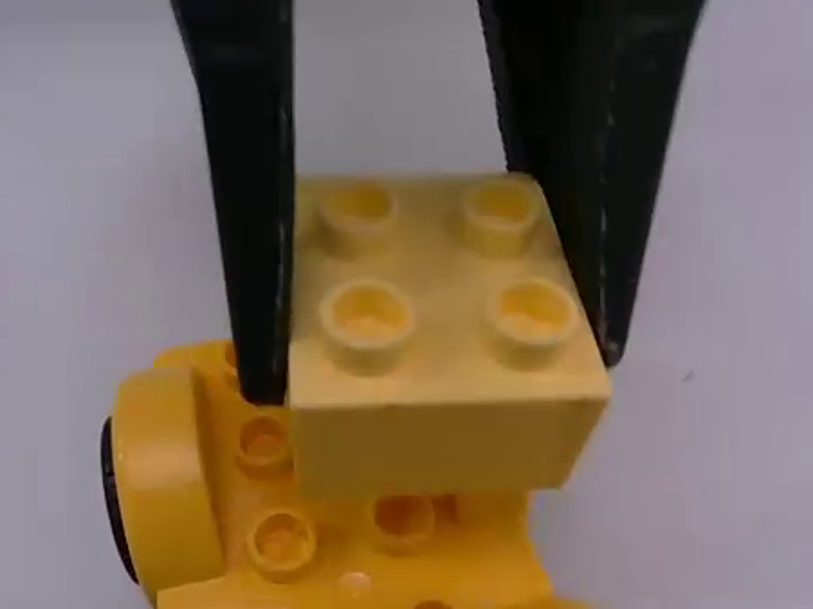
Query: Planning a pinch grasp: is the yellow block at pixel (449, 373) narrower than the 20 mm finger gap?
[A] Yes [B] No
Result: B
